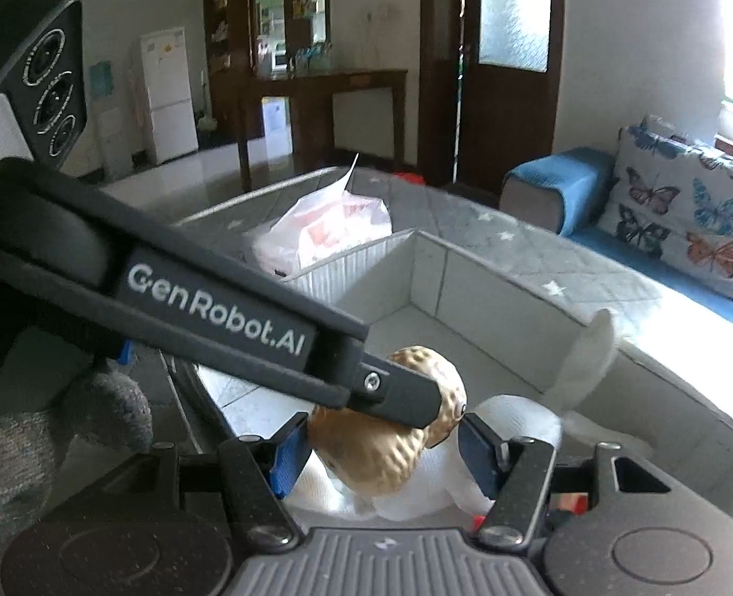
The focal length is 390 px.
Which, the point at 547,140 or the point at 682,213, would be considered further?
the point at 547,140

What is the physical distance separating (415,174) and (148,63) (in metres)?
2.951

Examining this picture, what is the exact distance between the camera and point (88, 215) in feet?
0.159

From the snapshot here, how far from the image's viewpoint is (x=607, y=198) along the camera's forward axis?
4.106ft

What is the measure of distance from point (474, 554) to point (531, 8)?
2509 millimetres

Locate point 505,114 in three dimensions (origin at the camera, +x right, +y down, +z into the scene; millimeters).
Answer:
(769, -1055, 1971)

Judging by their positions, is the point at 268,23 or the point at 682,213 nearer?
the point at 682,213

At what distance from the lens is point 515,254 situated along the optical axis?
408 mm

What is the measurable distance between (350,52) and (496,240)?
8.140ft

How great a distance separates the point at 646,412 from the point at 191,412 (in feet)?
0.792

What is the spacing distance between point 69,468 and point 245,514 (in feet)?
0.808

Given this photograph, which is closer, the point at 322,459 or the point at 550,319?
the point at 322,459

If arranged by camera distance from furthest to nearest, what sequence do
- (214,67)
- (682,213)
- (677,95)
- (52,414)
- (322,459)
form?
1. (214,67)
2. (677,95)
3. (682,213)
4. (322,459)
5. (52,414)

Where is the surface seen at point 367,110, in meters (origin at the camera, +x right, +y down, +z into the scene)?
(-0.002, -1.258, 2.442)

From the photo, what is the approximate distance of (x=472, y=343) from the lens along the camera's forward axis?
0.284 meters

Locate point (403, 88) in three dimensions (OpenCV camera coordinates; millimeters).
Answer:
(213, -1285, 2166)

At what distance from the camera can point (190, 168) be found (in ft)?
11.210

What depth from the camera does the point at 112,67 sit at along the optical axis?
9.527 ft

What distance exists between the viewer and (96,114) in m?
3.023

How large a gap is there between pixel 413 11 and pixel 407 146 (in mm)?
885

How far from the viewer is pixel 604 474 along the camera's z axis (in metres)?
0.066

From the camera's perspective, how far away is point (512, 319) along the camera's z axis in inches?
9.62

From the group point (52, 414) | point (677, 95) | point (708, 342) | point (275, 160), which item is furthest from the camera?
point (275, 160)
